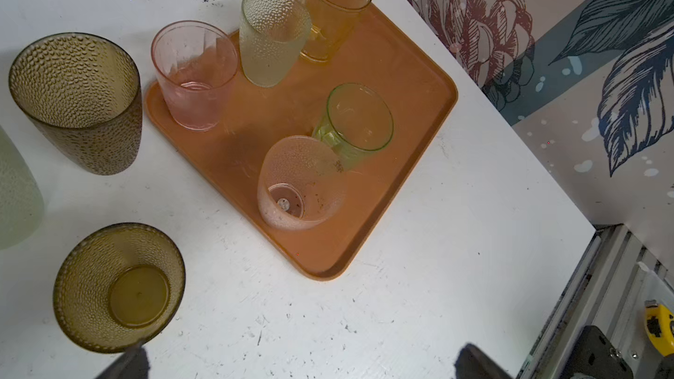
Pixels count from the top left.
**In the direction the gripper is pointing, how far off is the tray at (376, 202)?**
around 26.0 centimeters

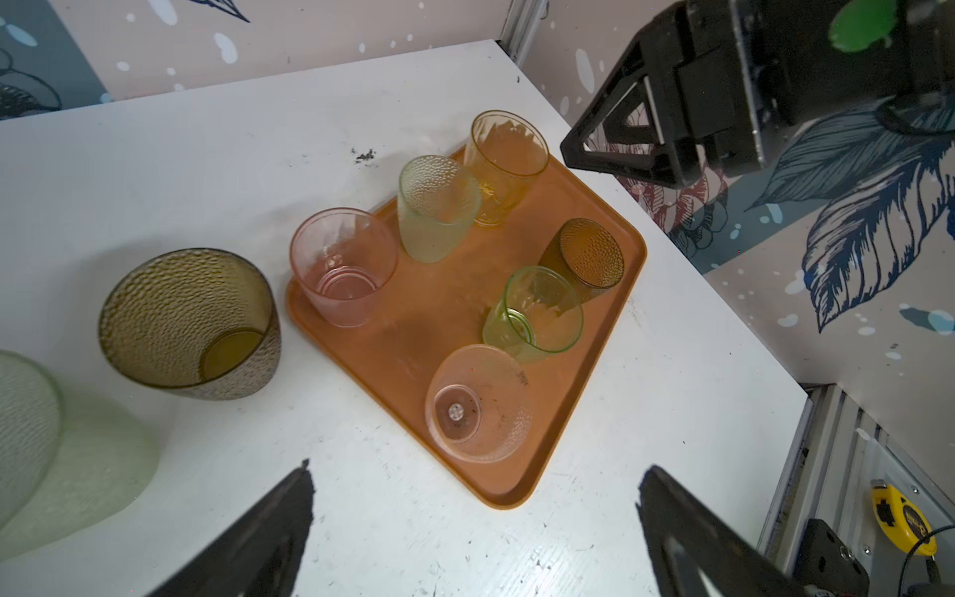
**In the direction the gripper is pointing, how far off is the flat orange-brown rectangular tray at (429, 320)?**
around 21.8 centimeters

